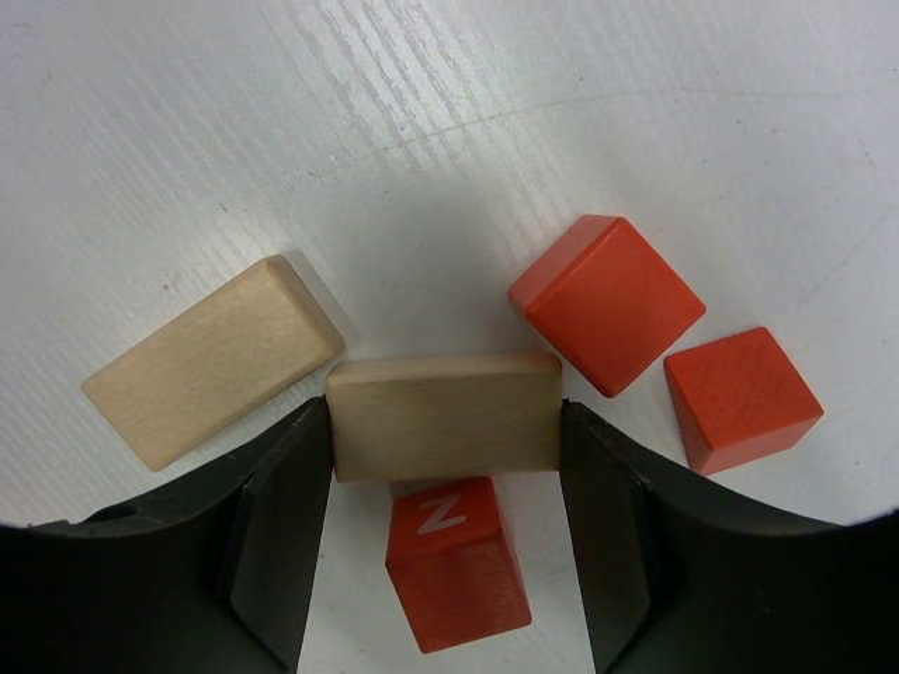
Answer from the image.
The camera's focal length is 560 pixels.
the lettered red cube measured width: 3.0 centimeters
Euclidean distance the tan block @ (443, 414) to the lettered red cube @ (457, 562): 3.6 centimeters
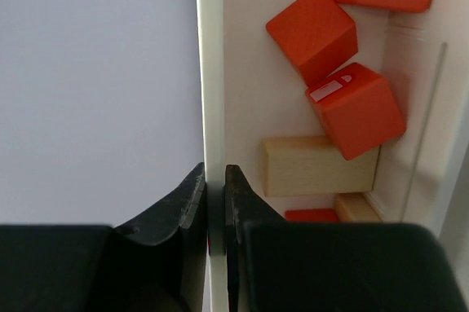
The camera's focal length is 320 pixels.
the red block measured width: 3.5 centimeters
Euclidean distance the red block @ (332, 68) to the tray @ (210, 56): 8.6 centimeters
